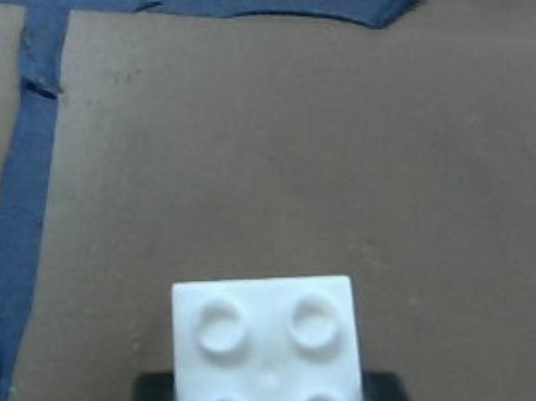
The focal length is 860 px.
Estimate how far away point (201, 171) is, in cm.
18.1
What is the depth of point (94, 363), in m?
0.165
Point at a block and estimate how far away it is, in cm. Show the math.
Position in the image: (264, 348)
Edges: (175, 381), (360, 370)
Apparent size = sqrt((360 - 175)^2 + (381 - 370)^2) = 185 px
True size ≈ 3.1 cm
Distance from the camera = focal length * true size / apparent size = 860 * 3.1 / 185 = 14.4 cm
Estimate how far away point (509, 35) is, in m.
0.198
